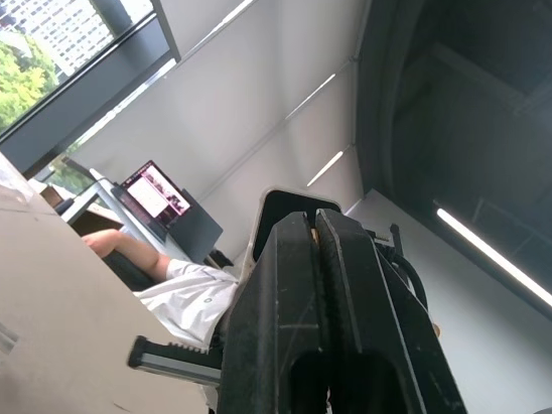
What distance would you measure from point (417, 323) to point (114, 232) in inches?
41.32

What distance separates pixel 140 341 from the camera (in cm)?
13.8

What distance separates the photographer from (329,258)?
74 mm

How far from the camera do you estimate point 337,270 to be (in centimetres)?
6.9

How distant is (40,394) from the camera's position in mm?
299

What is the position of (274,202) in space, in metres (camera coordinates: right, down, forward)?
(0.000, -0.002, 0.178)

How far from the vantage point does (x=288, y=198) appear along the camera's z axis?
177mm

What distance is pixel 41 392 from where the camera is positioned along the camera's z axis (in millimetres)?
302

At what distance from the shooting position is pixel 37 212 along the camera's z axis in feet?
1.955

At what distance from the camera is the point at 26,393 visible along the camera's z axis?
11.37 inches

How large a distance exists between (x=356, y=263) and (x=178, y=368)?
0.095 meters

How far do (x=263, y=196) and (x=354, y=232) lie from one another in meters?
0.105

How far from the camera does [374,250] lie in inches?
2.86

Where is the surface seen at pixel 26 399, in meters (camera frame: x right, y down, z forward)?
(-0.180, 0.139, 0.284)

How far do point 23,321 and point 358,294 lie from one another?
0.382 meters

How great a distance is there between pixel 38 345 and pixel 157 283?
0.716m

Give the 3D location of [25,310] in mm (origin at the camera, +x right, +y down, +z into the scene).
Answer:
(-233, 97, 367)
